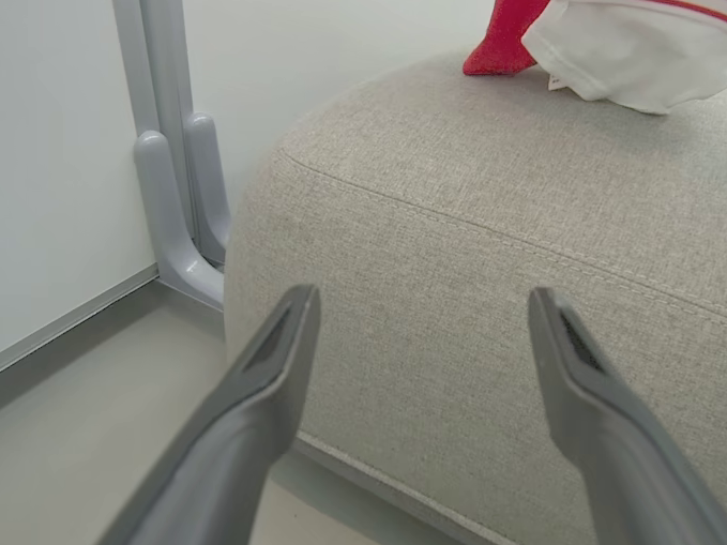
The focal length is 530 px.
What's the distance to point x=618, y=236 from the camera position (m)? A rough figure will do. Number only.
0.28

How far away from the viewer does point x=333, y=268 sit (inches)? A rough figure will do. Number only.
13

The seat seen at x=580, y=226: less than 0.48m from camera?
yes

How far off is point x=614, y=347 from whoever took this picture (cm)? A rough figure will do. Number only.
26

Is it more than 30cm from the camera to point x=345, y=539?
yes

